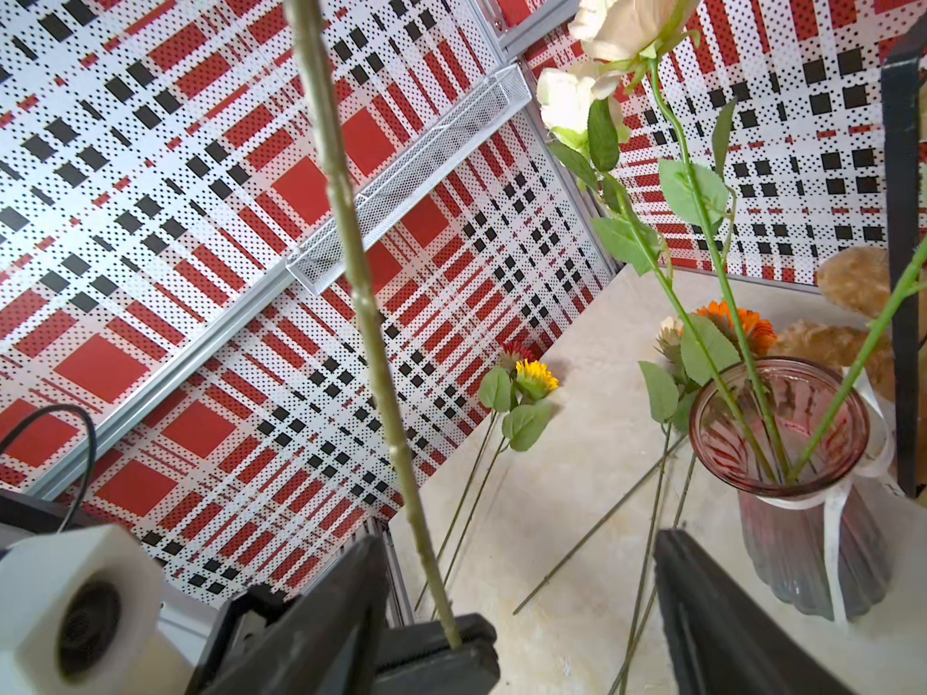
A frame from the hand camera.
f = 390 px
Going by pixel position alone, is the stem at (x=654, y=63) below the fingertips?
no
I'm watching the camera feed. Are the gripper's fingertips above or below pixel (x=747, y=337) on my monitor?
below
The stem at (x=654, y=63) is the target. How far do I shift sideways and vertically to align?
right: 8.7 centimeters, up: 12.6 centimeters
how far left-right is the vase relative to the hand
right: 19.3 centimeters
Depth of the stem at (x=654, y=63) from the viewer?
approx. 25.5 centimeters
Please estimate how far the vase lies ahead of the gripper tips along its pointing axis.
approx. 13.7 centimeters
